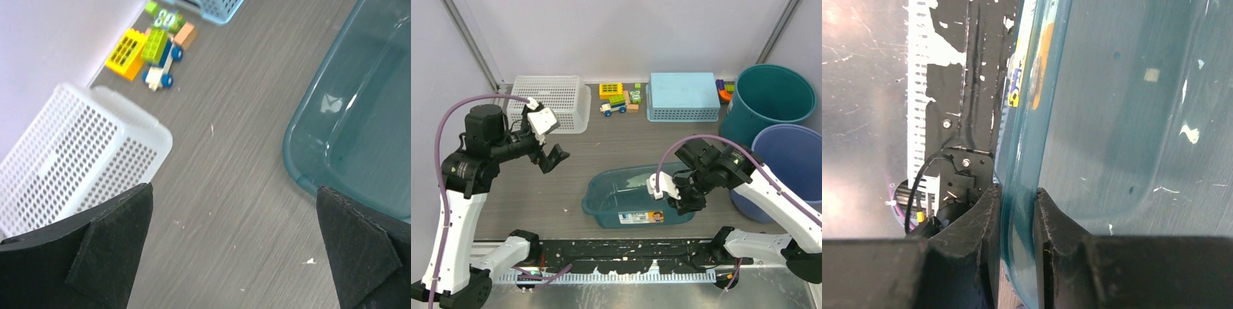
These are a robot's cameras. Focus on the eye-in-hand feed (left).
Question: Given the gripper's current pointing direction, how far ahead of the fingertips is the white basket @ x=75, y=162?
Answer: 21.8 centimetres

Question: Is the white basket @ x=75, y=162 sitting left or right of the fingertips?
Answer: left

